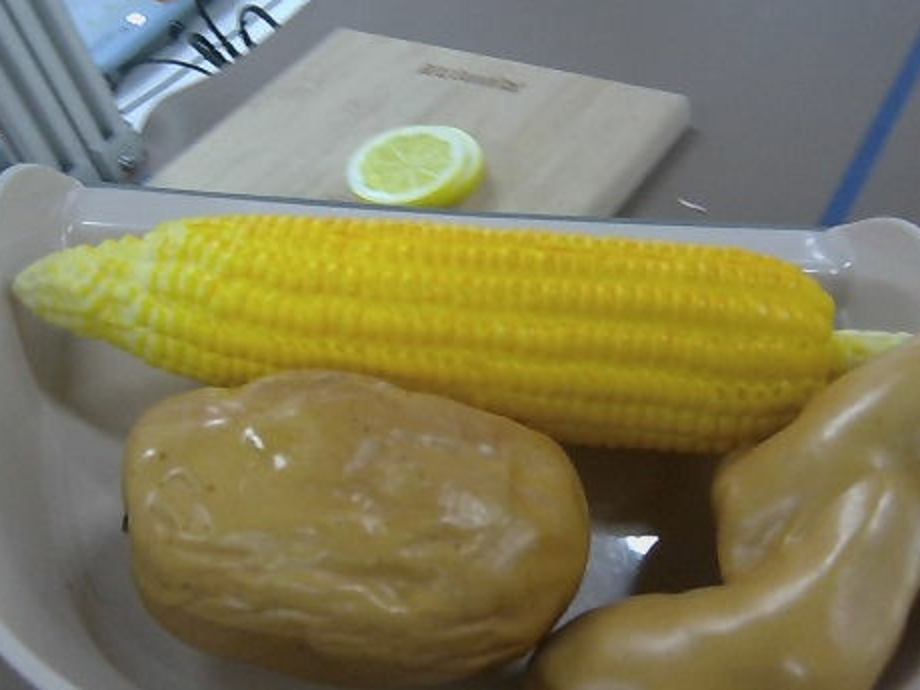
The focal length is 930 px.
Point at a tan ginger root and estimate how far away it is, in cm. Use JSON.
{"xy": [663, 685], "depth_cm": 14.8}
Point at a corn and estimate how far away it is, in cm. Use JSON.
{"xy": [619, 343], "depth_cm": 18.2}
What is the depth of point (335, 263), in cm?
18.7
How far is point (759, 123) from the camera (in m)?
0.47
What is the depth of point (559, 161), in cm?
44.8
